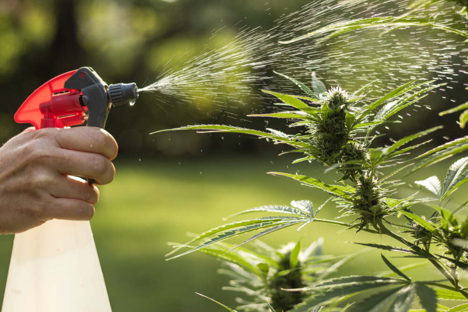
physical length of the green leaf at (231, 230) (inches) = 4.2
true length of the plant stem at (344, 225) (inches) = 1.9
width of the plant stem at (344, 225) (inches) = 0.1
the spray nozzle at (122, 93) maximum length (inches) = 1.1
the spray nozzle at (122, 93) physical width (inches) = 0.8
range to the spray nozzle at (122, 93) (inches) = 25.9
